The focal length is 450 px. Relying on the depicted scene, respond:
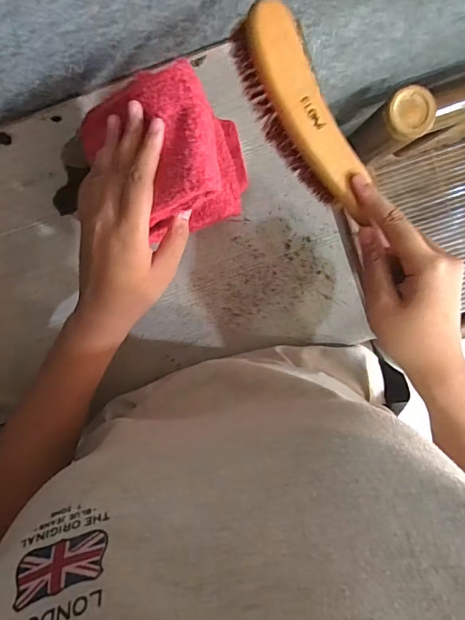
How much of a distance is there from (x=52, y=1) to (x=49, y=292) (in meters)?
0.233

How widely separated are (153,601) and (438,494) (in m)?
0.128

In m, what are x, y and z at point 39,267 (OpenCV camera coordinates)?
(-0.181, -0.040, 0.422)

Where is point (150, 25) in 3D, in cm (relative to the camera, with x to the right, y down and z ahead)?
(-6.2, -21.4, 34.6)

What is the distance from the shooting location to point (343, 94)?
0.682 m

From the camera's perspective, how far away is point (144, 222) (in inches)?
12.79

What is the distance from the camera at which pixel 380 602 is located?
165mm

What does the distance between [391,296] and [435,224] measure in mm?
810

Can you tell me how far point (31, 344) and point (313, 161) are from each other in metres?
0.302

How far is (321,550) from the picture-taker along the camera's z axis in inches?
7.19

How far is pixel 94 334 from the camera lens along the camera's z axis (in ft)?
1.116

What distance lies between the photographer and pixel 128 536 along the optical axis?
0.659 feet

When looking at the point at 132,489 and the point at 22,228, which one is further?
the point at 22,228

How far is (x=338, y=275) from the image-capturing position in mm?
431

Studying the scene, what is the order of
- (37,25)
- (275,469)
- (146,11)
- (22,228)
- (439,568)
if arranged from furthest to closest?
1. (22,228)
2. (146,11)
3. (37,25)
4. (275,469)
5. (439,568)

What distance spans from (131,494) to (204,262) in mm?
251

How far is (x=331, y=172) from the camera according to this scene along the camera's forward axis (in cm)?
33.4

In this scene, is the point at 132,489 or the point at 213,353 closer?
the point at 132,489

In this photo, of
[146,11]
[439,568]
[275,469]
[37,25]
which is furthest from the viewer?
[146,11]

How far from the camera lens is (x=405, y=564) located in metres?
0.176

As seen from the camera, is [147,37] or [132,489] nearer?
[132,489]

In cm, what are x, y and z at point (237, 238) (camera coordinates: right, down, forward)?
(0.4, -6.6, 42.7)

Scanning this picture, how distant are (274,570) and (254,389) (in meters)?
0.145
